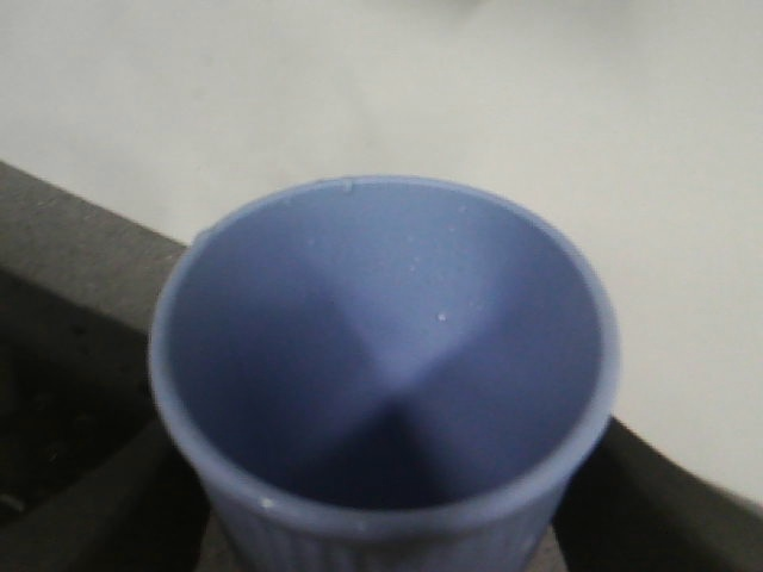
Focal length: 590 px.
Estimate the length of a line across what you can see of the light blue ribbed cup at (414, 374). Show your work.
Actual size ≈ 7.8 cm
Opposite edges: (149, 374), (616, 374)
Size in pixels = 616 - 149 = 467 px
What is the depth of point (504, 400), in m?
0.136
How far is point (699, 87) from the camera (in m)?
0.302
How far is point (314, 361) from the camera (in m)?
0.149
